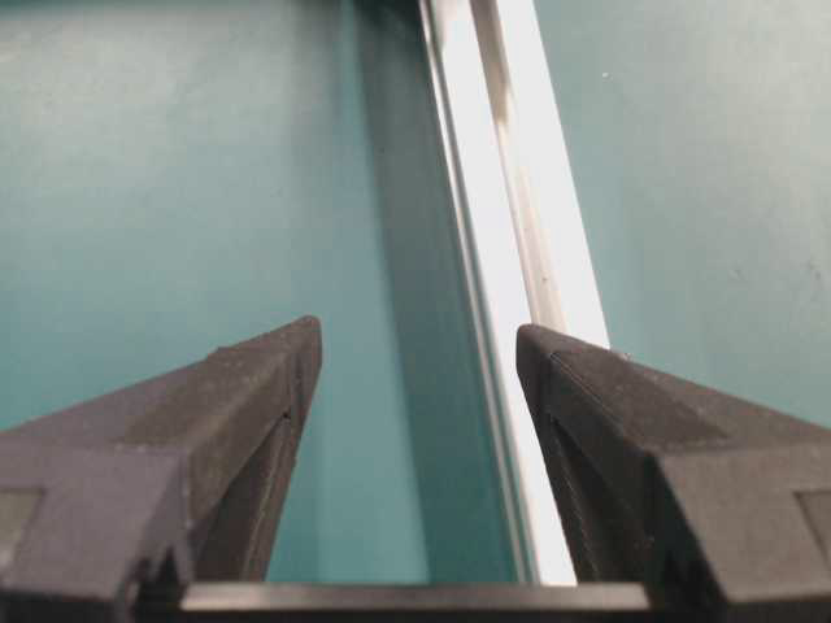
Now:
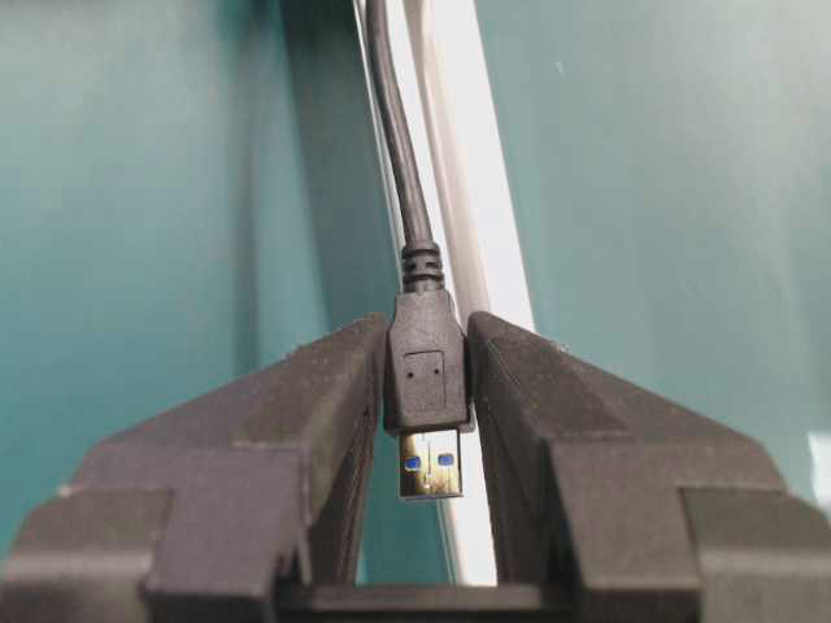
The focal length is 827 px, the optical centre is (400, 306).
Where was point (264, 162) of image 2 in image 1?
[338, 155]
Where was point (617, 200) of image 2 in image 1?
[668, 199]
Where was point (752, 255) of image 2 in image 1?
[799, 251]
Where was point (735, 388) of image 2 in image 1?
[791, 373]
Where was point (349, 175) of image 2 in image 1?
[417, 169]
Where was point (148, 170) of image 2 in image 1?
[231, 158]
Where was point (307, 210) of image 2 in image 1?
[376, 197]
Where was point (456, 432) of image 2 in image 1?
moved
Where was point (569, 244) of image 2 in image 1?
[624, 235]
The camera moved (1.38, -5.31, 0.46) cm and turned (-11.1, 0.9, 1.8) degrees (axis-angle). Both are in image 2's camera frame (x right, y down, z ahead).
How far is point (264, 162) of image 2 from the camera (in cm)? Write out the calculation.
Match in image 1: (338, 155)
Lens distortion: small
Without the rotation = (338, 155) rotated by (11.1, -0.9, -1.8) degrees = (313, -17)
Disparity in y = -17 - 162 = -179 px
Pixels from centre = -17 - 306 = -323 px
Depth = (focal length * move down - pixels from centre * move ahead) / disparity = (827 * (-5.31) - (-323) * 0.46) / (-179) = (-4391.37 - (-148.58)) / (-179) = -4242.79 / (-179) = 23.7 cm
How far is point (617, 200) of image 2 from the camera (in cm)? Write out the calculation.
Match in image 1: (668, 199)
Lens distortion: small
Without the rotation = (668, 199) rotated by (11.1, -0.9, -1.8) degrees = (660, 22)
Disparity in y = 22 - 200 = -178 px
Pixels from centre = 22 - 306 = -284 px
Depth = (focal length * move down - pixels from centre * move ahead) / disparity = (827 * (-5.31) - (-284) * 0.46) / (-178) = (-4391.37 - (-130.64)) / (-178) = -4260.73 / (-178) = 23.9 cm
